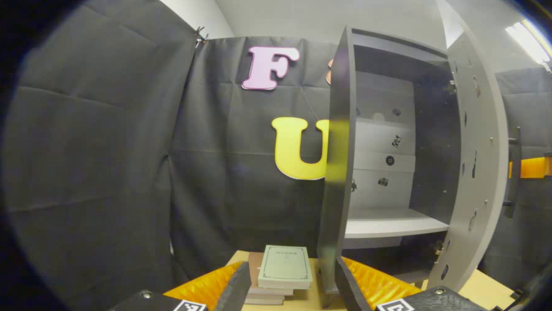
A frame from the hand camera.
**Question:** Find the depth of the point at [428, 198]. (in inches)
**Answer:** 21.2 in.

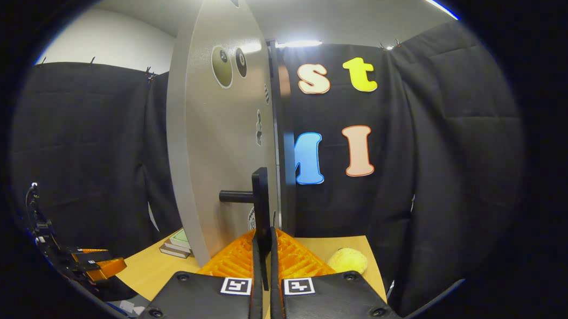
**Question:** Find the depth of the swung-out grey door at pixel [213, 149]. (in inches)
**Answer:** 4.5 in.

